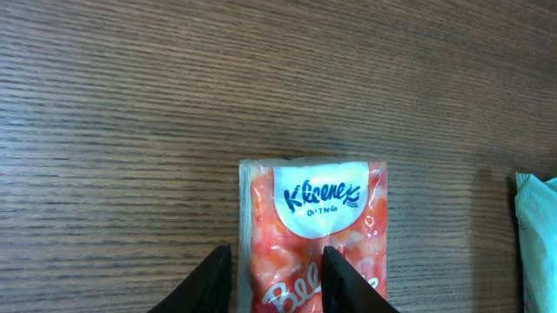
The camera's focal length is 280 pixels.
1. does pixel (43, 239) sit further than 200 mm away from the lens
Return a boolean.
false
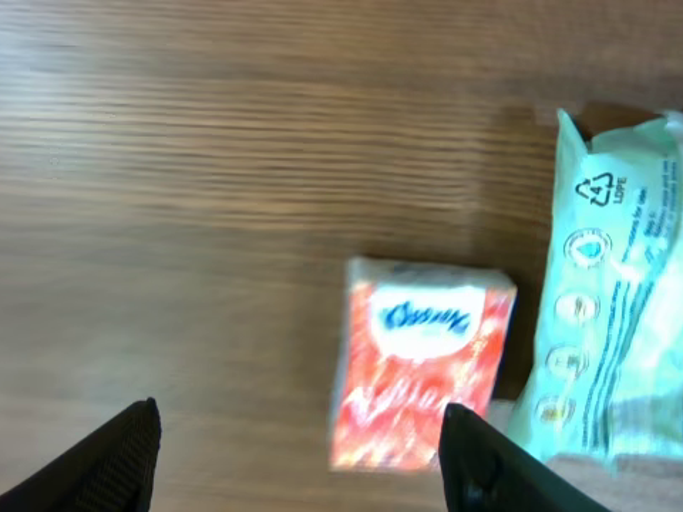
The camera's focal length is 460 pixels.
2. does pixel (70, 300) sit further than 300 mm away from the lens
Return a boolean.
false
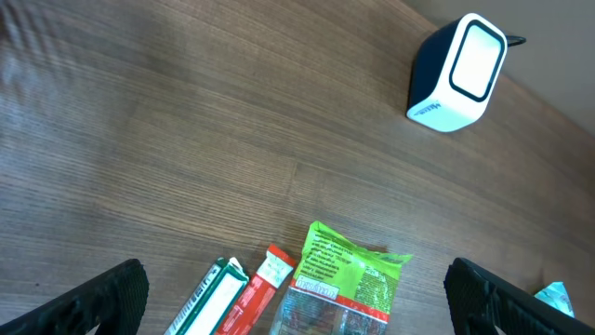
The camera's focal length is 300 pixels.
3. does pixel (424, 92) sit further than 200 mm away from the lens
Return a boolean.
true
